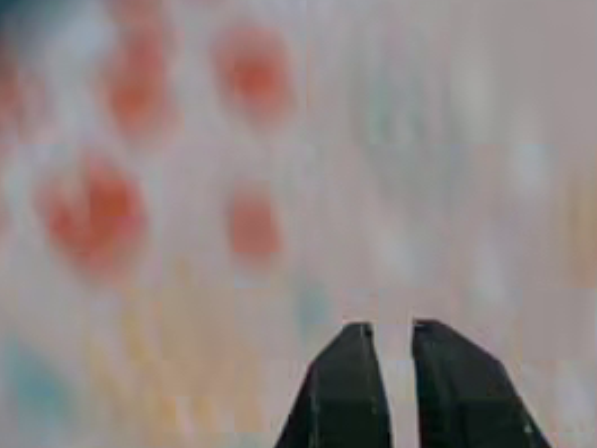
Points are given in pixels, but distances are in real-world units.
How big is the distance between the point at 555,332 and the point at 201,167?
14.0 centimetres

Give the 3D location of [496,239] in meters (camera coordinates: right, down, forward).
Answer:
(0.071, 0.006, 0.324)

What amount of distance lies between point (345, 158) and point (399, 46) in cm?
5.3

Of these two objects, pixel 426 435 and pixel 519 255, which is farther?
pixel 519 255

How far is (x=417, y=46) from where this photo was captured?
0.344 meters

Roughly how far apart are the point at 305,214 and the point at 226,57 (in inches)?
3.04

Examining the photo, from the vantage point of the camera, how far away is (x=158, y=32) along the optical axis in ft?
1.207

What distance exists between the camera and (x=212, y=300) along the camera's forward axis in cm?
29.8

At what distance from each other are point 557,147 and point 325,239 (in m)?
0.102

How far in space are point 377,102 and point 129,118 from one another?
0.093 metres

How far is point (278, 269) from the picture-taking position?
0.995 ft

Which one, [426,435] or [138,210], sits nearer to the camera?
[426,435]

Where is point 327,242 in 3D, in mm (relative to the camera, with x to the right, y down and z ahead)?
(10, 6, 309)

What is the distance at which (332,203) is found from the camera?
1.035ft

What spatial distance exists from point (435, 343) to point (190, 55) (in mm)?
273

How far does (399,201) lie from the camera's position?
31.8 cm

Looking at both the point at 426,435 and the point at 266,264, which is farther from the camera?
the point at 266,264

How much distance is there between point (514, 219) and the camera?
0.329 metres

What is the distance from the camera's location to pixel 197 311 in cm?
29.7

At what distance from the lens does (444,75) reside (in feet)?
1.115

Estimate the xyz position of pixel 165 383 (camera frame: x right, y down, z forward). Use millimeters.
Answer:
(-42, 50, 287)
